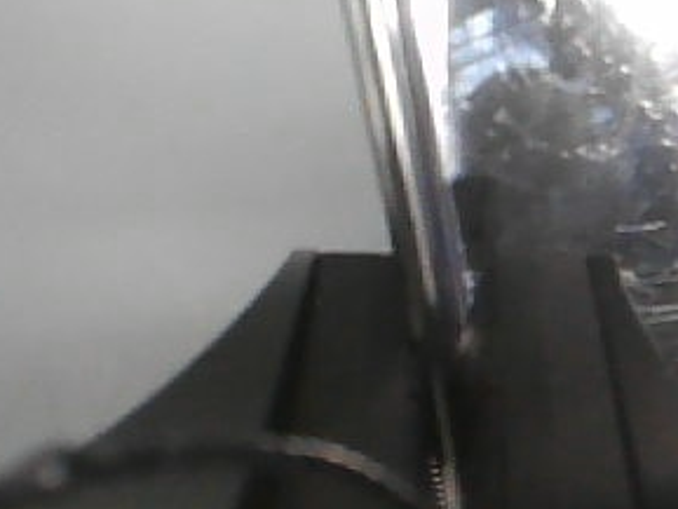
Operator: Which is the more faraway one, the point at (618, 348) or the point at (484, 3)?
Robot: The point at (484, 3).
Operator: Please determine how far apart the point at (472, 467) and the point at (442, 306) are.
Robot: 2.3 centimetres.
Operator: Depth check: is the point at (442, 306) in front of the point at (268, 482) from the camera's point of view?
Robot: No.
Operator: Give me the range from the camera to the point at (355, 446).
Robot: 9.1 centimetres.
